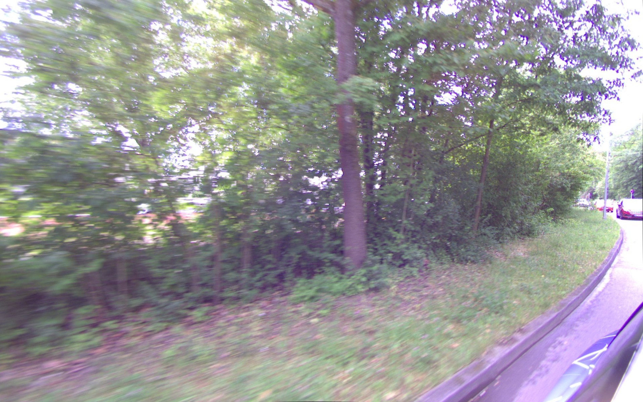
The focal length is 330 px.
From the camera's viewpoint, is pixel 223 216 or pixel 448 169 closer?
pixel 223 216

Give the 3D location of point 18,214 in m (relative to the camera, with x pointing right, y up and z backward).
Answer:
(-3.41, -0.19, -3.79)

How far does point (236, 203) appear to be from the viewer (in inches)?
175

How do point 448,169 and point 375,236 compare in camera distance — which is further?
point 448,169

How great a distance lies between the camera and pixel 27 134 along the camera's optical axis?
145 inches

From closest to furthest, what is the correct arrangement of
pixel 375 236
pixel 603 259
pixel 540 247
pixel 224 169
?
1. pixel 224 169
2. pixel 375 236
3. pixel 603 259
4. pixel 540 247

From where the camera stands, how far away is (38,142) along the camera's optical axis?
318 centimetres

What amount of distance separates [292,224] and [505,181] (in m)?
7.86

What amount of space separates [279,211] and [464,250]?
457 cm

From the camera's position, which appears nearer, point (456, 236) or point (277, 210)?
point (277, 210)

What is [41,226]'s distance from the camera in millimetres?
3681

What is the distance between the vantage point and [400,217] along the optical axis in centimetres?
618

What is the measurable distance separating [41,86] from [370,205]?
5476 mm

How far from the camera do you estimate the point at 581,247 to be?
29.1ft

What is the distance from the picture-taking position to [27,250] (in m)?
3.36

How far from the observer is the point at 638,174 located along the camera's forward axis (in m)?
65.4

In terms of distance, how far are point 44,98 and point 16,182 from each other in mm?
921

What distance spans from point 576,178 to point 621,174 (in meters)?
75.0

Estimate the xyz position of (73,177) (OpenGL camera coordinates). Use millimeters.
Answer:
(-2600, 201, -3541)

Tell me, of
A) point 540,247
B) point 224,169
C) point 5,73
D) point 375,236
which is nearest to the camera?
point 5,73

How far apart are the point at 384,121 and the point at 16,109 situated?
4.49 metres

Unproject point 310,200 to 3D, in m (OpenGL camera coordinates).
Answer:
(-0.11, -0.06, -5.80)

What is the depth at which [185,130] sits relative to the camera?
13.9 feet
